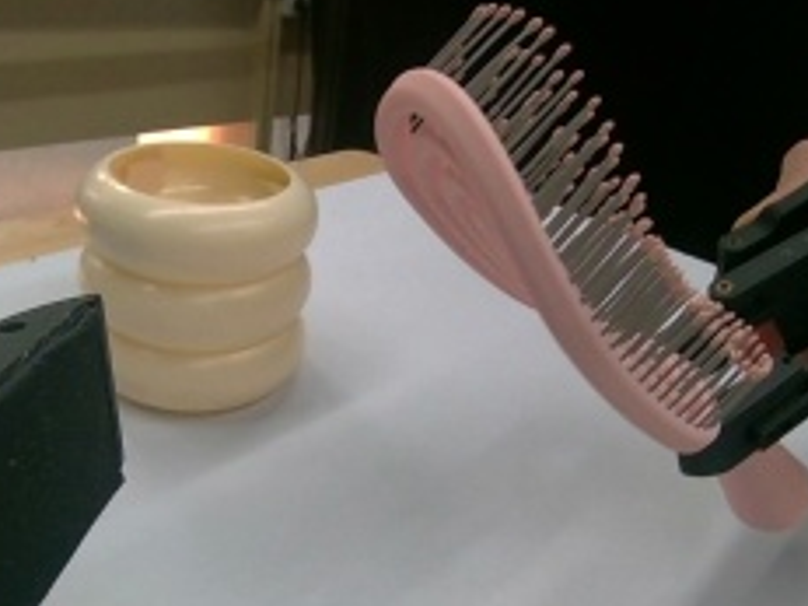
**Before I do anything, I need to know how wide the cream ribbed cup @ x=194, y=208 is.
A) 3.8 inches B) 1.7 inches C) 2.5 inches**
A

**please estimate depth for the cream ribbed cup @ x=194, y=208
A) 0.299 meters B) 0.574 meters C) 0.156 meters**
A

